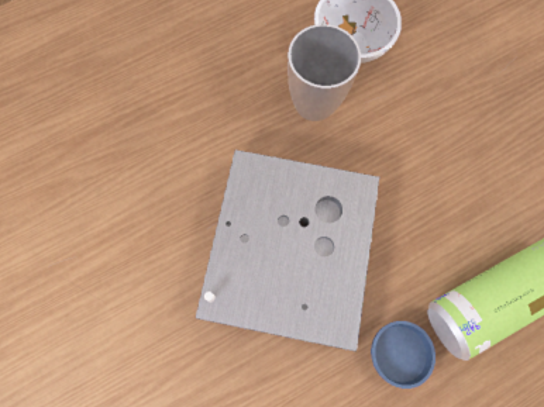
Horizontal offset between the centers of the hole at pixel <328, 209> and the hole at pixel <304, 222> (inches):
1.0
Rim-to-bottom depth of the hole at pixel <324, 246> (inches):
0.3
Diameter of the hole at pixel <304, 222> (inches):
0.4
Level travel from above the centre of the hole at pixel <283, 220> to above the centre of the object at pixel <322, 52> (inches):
5.4
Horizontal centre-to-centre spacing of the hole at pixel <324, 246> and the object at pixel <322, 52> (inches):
6.2
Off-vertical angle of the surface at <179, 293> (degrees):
90
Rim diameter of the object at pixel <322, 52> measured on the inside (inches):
2.3
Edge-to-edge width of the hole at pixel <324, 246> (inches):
0.7
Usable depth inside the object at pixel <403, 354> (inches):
0.5
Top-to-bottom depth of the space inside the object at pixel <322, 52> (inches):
3.5
